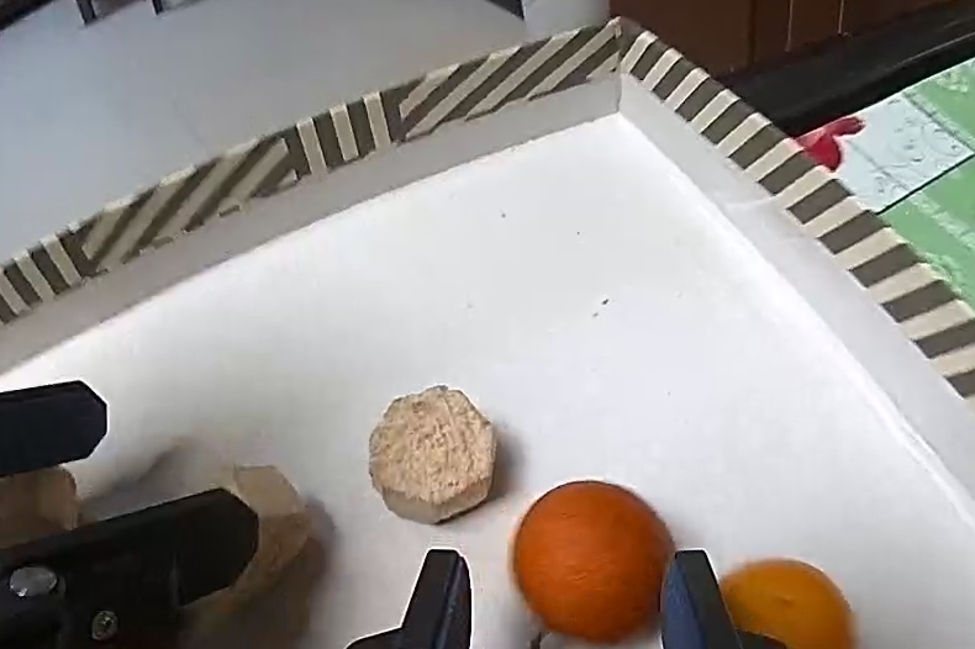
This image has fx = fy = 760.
Prompt: If the beige chunk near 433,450 tows the orange near 591,550 behind it, which way is the pair heading in the image, left or right?
Response: Left

Prompt: If a robot that mixes up left and right were told to grab the one on the right in this view, which of the beige chunk or the orange near 591,550 would it grab?
Response: The beige chunk

Prompt: Suppose the image is a map with north at the bottom. Is the orange near 591,550 north of the beige chunk?
Response: Yes

Prompt: If this image were a map with north pointing up, which of the beige chunk or the orange near 591,550 would lie further north?
Response: The beige chunk

